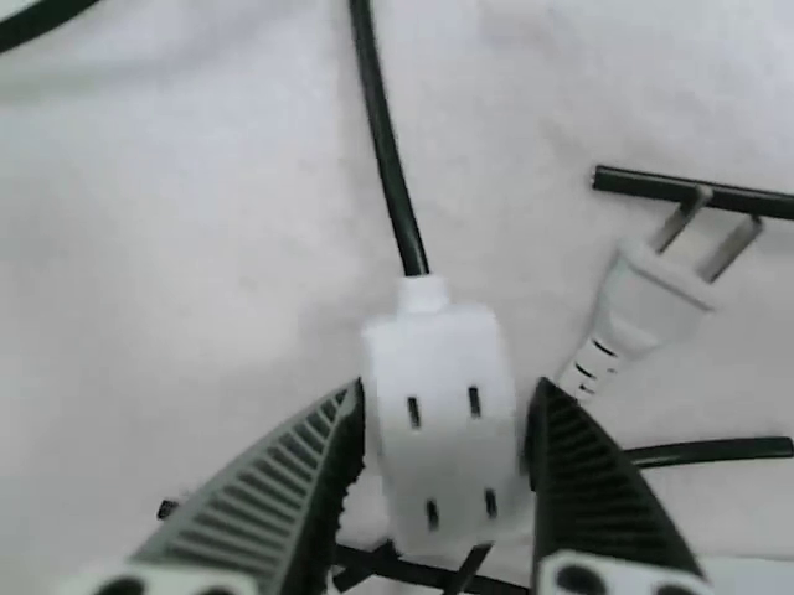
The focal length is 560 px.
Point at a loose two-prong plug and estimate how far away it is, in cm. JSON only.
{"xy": [645, 299], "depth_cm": 13.3}
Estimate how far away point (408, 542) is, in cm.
11.6
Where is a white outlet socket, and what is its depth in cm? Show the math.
Location: (436, 366)
Opposite edges: (370, 424), (516, 402)
Span in pixels = sqrt((516 - 370)^2 + (424 - 402)^2) = 148 px
True span: about 3.0 cm
Distance = focal length * true span / span in pixels = 560 * 3.0 / 148 = 11.4 cm
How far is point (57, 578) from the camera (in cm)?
16.9
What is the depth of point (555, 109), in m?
0.121
